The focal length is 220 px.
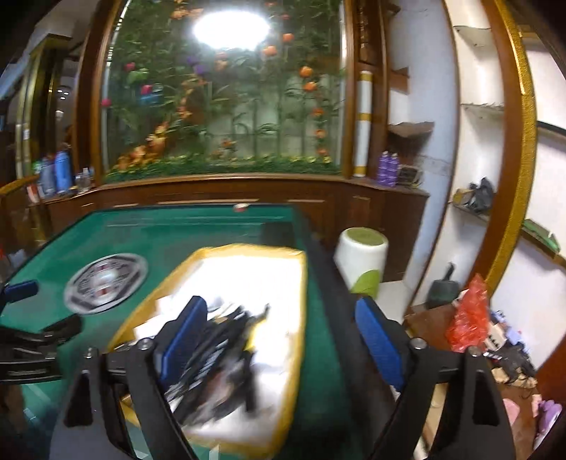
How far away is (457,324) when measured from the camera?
590mm

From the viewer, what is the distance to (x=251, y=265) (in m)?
0.35

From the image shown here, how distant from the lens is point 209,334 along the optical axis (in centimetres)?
20.8

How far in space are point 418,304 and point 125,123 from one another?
232.5 cm

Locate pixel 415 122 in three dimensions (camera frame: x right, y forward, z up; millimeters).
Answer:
(1018, 1253, 877)

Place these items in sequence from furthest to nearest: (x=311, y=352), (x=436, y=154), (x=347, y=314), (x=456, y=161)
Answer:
(x=436, y=154)
(x=456, y=161)
(x=347, y=314)
(x=311, y=352)

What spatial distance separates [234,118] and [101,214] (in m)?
0.98

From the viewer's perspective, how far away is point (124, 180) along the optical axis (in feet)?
4.01

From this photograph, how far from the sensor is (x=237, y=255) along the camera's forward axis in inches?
14.33

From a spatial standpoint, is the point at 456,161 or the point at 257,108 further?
the point at 257,108

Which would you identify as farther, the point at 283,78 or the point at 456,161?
the point at 283,78

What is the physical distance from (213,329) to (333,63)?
62.73 inches

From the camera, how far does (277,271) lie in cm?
33.3

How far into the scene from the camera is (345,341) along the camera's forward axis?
23.9cm

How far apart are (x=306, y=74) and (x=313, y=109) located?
0.829 feet

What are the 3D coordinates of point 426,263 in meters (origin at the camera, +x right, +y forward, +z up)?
(0.826, 1.038, -0.142)

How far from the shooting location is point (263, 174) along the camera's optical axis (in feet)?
4.25

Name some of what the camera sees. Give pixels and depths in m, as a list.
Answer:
- white-green cylinder (361, 262): 1.090 m
- green table (170, 234): 0.492 m
- round control panel (106, 283): 0.298 m
